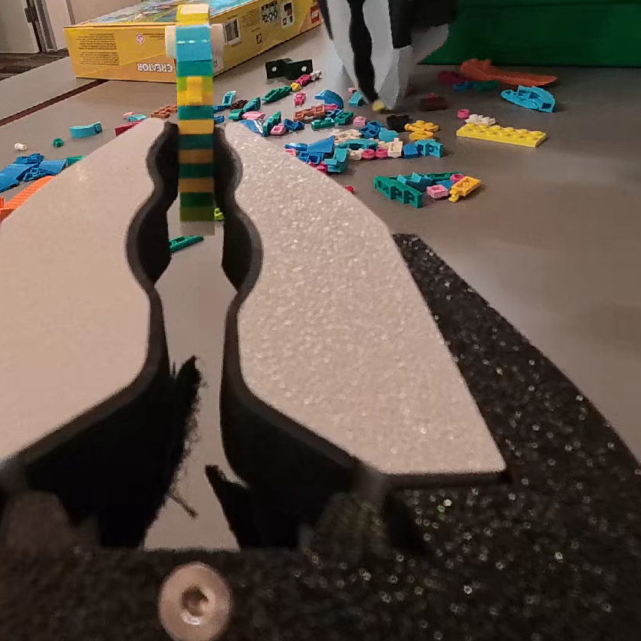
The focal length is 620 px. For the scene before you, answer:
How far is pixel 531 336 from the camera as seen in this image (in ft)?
0.84

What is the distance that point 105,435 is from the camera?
0.07 metres

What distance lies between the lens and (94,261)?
0.278 ft

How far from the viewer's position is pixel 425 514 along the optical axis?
0.07m

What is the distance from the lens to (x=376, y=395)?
78 millimetres

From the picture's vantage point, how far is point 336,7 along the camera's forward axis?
0.43 metres

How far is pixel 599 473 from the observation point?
7.6 cm

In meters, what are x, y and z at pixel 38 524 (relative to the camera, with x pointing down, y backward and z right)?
(0.018, -0.059, -0.027)

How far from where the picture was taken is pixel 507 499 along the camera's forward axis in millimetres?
72

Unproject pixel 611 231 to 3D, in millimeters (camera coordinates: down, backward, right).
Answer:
(-46, -311, 126)

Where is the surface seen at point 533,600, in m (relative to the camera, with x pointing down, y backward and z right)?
(0.022, -0.065, 0.017)

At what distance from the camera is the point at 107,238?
0.09 m
